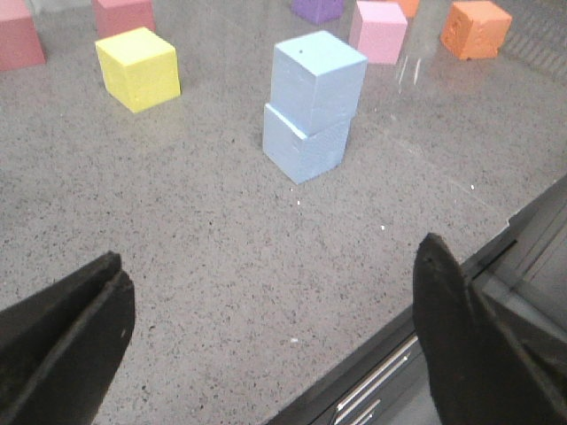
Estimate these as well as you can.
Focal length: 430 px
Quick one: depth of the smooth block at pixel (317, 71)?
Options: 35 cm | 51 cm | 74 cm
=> 35 cm
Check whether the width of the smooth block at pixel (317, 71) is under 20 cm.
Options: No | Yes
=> Yes
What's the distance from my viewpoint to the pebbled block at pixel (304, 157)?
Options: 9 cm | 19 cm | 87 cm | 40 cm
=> 40 cm
